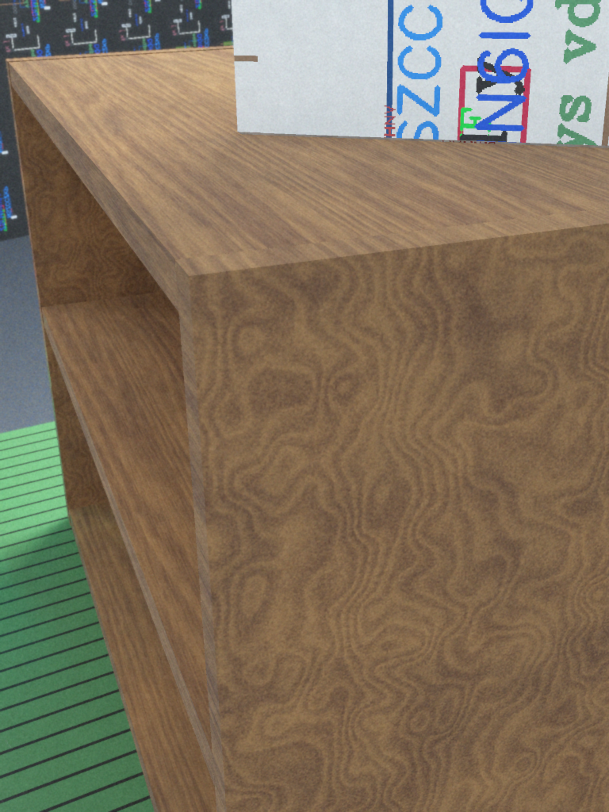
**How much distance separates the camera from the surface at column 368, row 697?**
Roughly 26.2 cm.

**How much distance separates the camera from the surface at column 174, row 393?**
Roughly 48.0 cm.

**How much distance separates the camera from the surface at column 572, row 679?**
Roughly 28.6 cm.

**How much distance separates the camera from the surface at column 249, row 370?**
Roughly 21.5 cm.

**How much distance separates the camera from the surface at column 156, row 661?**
Roughly 51.4 cm.

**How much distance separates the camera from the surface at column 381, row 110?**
Roughly 32.2 cm.

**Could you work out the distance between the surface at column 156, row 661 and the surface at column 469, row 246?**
Estimated: 35.2 cm.

